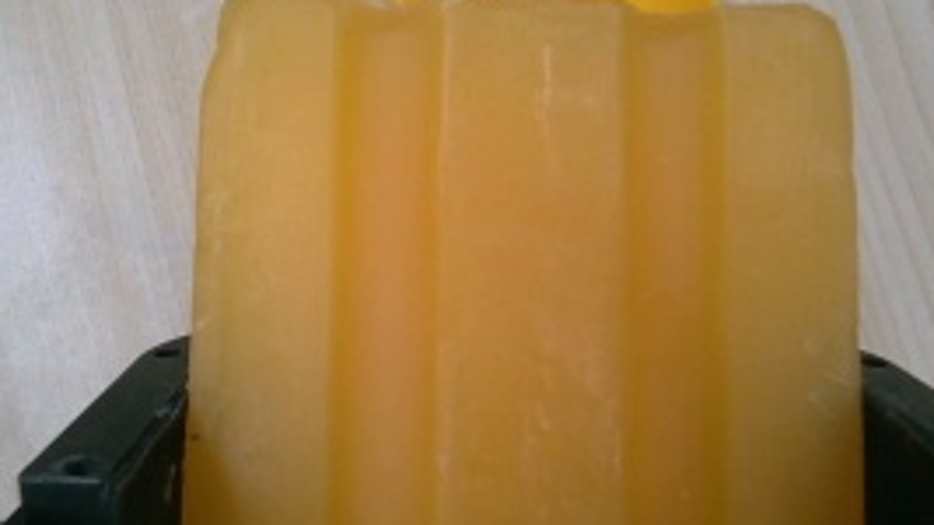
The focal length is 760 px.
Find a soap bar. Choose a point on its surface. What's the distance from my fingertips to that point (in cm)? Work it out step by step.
Where the fingertips would meet: pixel (489, 362), depth ≈ 11.2 cm
Soap bar: pixel (526, 484), depth ≈ 7.3 cm
Ahead = object depth - fingertip depth = 7.3 - 11.2 = -3.9 cm
Right of the fingertips ≈ 0.0 cm
Down from the fingertips ≈ 0.9 cm
Distance = √(ahead² + right² + down²) = √((-3.9)² + 0.0² + 0.9²) = 4.0 cm
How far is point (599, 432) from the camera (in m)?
0.074
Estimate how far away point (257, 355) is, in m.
0.075
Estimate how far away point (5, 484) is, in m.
0.172
